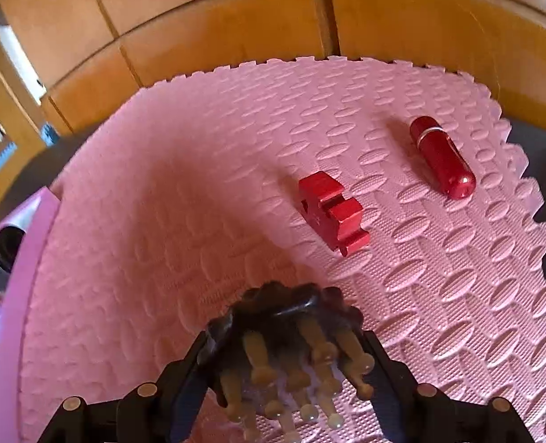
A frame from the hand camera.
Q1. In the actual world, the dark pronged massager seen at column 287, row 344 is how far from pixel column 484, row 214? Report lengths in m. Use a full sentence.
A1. The Euclidean distance from the dark pronged massager seen at column 287, row 344 to pixel column 484, row 214 measures 0.158 m.

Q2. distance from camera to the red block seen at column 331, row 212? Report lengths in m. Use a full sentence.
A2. Relative to the camera, the red block seen at column 331, row 212 sits at a depth of 0.128 m.

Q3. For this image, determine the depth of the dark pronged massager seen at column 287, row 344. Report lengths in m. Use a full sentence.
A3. The range from the camera to the dark pronged massager seen at column 287, row 344 is 0.076 m.

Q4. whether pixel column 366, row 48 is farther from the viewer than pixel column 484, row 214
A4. Yes

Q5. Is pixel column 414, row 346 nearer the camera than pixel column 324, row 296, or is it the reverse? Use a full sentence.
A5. Between pixel column 414, row 346 and pixel column 324, row 296, the one closer to the camera is pixel column 324, row 296.

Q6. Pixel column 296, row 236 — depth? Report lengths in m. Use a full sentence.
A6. From where the picture was taken, pixel column 296, row 236 is about 0.163 m away.

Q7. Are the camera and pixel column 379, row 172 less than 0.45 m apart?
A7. Yes

